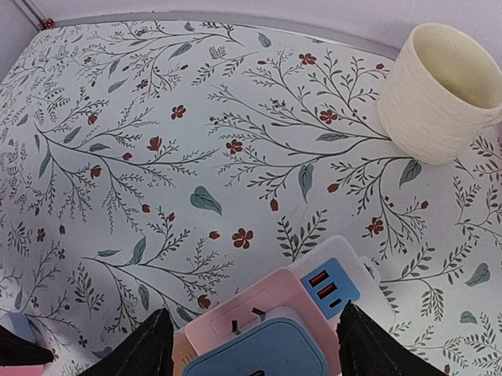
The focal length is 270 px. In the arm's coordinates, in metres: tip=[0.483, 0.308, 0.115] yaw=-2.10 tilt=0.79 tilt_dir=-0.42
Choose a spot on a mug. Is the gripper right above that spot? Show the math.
Mug: pixel (440, 98)
Spot straight below the gripper: (255, 322)
Error right in the image ≈ 0.125 m
Error up in the image ≈ 0.118 m
Image right, in the arm's axes = (cos(yaw), sin(yaw)) = (cos(-2.10), sin(-2.10)) = (-0.505, -0.863)
Image up, in the arm's axes = (-sin(yaw), cos(yaw)) = (0.863, -0.505)
Move = error right × image right + error up × image up = 0.125 × (-0.505, -0.863) + 0.118 × (0.863, -0.505) = (0.039, -0.167) m
Goal = tip + move = (0.483, 0.308) + (0.039, -0.167) = (0.522, 0.141) m
Distance to move = √(0.039² + (-0.167)²) = 0.171 m
Lined up (within 0.02 m)? 0.171 ≥ 0.02, so no
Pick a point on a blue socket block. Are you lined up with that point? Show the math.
Blue socket block: pixel (328, 285)
Spot straight below the gripper: (255, 322)
Error right in the image ≈ 0.040 m
Error up in the image ≈ 0.011 m
Image right, in the arm's axes = (cos(yaw), sin(yaw)) = (cos(-2.10), sin(-2.10)) = (-0.505, -0.863)
Image up, in the arm's axes = (-sin(yaw), cos(yaw)) = (0.863, -0.505)
Move = error right × image right + error up × image up = 0.040 × (-0.505, -0.863) + 0.011 × (0.863, -0.505) = (-0.011, -0.040) m
Goal = tip + move = (0.483, 0.308) + (-0.011, -0.040) = (0.472, 0.268) m
Distance to move = √((-0.011)² + (-0.040)²) = 0.041 m
Lined up (within 0.02 m)? 0.041 ≥ 0.02, so no
